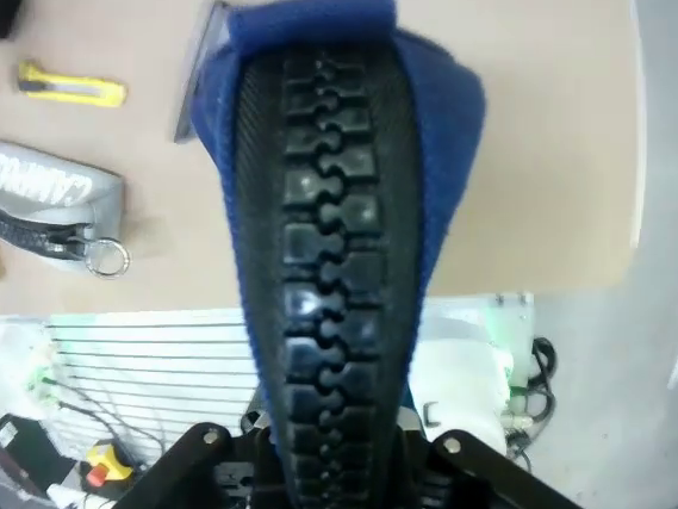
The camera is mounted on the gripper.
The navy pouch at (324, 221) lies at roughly 5.8 cm from the camera.
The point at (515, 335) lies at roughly 51.2 cm from the camera.
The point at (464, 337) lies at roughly 50.0 cm from the camera.
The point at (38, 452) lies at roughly 159.5 cm from the camera.
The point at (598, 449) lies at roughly 147.9 cm from the camera.
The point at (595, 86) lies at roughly 28.1 cm from the camera.
